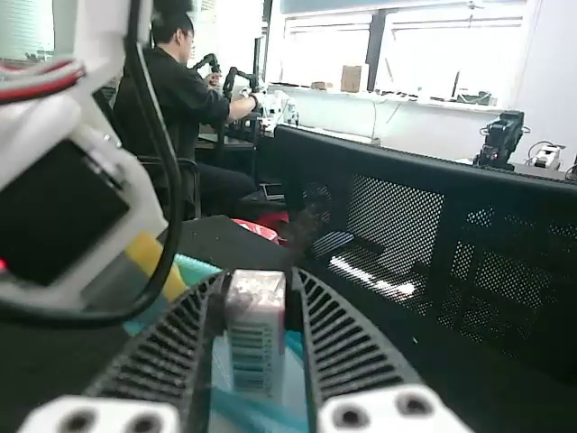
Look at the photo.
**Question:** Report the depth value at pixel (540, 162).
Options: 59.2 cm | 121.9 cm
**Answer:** 121.9 cm

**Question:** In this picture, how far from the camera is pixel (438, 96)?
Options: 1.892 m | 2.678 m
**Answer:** 1.892 m

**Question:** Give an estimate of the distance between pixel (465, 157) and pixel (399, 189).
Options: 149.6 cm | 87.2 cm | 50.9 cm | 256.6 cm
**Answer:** 149.6 cm

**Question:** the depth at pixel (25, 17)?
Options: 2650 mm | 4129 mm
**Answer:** 2650 mm

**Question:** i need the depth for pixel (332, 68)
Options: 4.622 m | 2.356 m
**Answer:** 2.356 m

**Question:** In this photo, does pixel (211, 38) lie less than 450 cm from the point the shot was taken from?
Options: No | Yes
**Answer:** Yes

